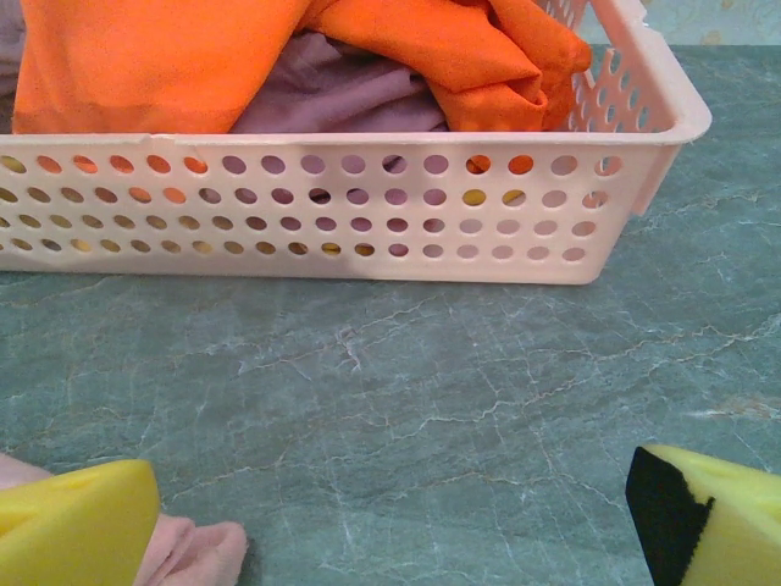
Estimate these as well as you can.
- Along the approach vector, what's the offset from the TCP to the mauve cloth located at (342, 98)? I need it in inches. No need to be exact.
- about 6 inches
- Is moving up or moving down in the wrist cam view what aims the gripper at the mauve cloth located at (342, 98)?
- up
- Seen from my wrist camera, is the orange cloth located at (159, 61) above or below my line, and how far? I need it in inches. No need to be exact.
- 3 inches up
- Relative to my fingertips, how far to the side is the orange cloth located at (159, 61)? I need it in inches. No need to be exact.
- 3 inches to the left
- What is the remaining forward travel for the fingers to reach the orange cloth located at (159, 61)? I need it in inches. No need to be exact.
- about 5 inches
